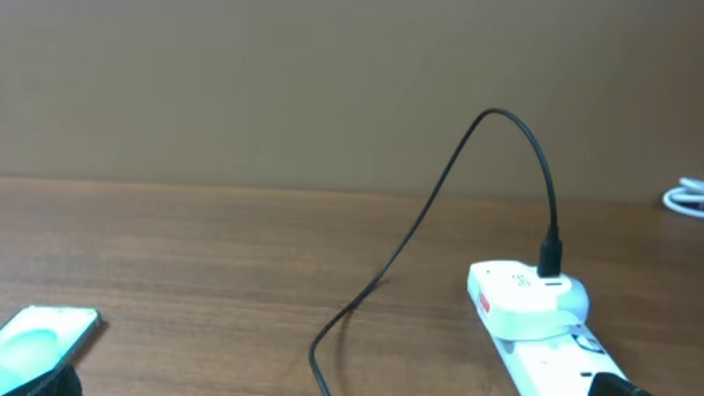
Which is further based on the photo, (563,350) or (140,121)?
(140,121)

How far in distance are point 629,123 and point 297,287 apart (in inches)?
16.44

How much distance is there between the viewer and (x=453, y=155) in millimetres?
615

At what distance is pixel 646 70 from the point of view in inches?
22.42

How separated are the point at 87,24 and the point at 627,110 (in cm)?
61.9

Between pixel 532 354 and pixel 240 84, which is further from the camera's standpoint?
pixel 240 84

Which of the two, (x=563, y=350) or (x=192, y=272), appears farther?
(x=192, y=272)

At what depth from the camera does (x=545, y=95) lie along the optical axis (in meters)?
0.589

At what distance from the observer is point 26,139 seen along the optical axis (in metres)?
0.659

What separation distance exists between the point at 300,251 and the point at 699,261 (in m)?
0.383

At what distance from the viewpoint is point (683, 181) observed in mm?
613

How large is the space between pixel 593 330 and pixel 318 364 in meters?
0.215

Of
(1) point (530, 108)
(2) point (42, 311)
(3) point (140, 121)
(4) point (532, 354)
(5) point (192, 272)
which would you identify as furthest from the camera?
(3) point (140, 121)

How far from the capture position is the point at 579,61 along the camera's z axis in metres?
0.571

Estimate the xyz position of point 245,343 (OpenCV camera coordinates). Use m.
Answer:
(-0.079, 0.109, 0.385)

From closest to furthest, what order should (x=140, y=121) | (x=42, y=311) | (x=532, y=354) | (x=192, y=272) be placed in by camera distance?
(x=532, y=354) → (x=42, y=311) → (x=192, y=272) → (x=140, y=121)

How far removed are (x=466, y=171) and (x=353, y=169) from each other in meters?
0.135

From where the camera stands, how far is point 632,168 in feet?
2.023

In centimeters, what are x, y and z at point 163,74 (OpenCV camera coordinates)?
(-22.3, -14.5, 61.1)

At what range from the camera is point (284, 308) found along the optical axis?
0.427m

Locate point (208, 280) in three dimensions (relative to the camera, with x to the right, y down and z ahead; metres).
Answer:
(-0.128, 0.074, 0.462)

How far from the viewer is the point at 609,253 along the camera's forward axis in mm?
517

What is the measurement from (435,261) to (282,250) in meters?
0.148
